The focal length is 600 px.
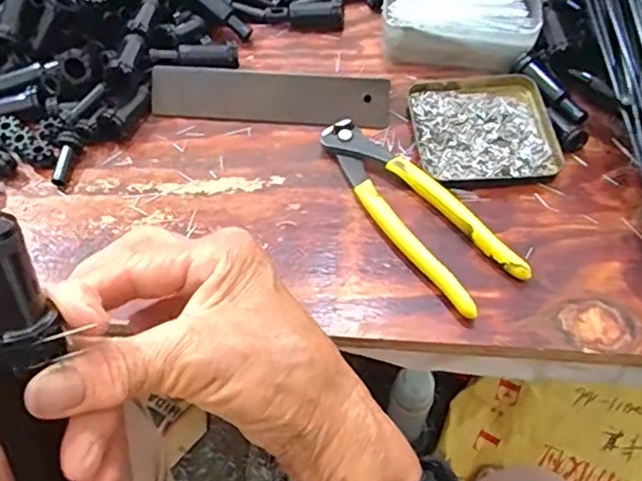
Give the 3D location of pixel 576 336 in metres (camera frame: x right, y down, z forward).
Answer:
(0.148, 0.056, 0.348)

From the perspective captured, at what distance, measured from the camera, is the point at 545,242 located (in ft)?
1.26

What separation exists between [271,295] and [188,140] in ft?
0.77

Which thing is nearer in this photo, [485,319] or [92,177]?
[485,319]

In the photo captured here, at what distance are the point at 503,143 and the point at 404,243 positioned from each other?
4.50 inches

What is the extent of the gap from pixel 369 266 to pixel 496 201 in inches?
3.93

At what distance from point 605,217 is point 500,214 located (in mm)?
68

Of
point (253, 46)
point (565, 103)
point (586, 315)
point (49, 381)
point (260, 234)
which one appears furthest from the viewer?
point (253, 46)

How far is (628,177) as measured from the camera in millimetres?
412

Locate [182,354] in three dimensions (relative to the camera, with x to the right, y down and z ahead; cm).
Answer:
(-5.0, 4.1, 21.8)

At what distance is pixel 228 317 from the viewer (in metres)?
0.23

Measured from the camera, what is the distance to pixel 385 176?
41.7 cm

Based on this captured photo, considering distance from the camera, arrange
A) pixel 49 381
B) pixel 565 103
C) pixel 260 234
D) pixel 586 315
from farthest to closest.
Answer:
pixel 565 103, pixel 260 234, pixel 586 315, pixel 49 381

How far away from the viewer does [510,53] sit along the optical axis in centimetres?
46.3

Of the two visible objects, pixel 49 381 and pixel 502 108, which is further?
pixel 502 108

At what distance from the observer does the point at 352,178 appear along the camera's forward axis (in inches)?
16.40

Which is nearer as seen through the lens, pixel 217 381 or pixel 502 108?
pixel 217 381

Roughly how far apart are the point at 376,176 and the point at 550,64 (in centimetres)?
16.8

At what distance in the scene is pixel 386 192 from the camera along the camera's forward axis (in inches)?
16.04

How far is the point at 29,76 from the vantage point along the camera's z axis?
45.1 centimetres

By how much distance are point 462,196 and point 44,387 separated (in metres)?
0.29

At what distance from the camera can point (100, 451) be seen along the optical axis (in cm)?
22.0

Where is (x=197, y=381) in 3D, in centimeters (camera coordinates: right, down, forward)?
(-4.5, 5.1, 21.9)
